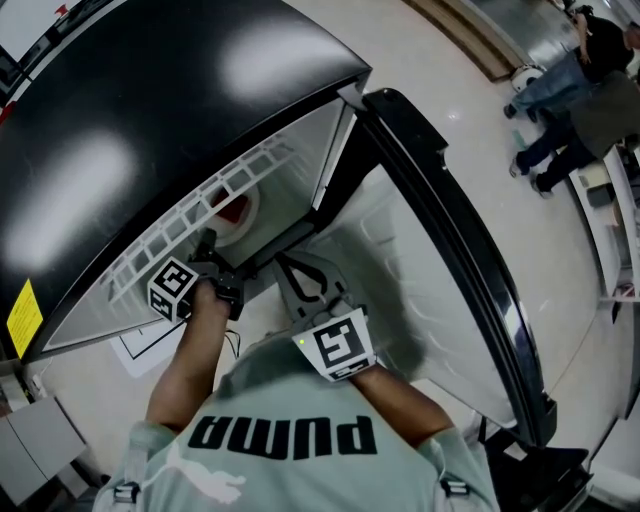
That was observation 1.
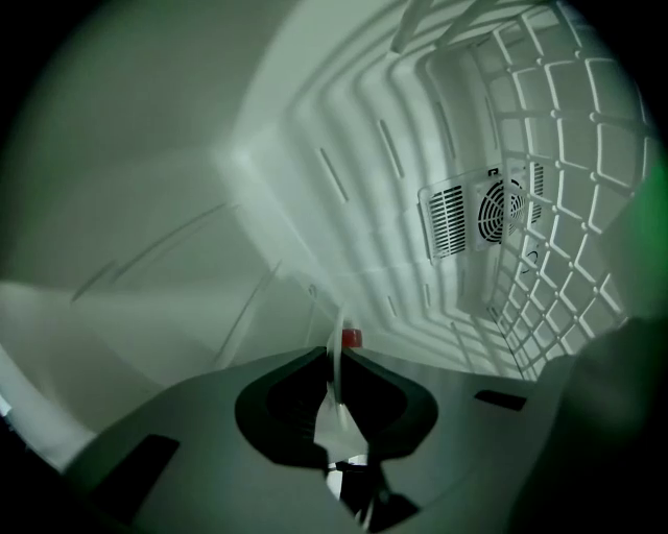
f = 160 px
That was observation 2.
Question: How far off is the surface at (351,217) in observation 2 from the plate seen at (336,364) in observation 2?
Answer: 14.0 centimetres.

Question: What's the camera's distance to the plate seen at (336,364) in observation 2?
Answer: 9.5 centimetres.

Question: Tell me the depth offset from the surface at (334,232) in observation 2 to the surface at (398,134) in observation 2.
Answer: -6.9 centimetres.

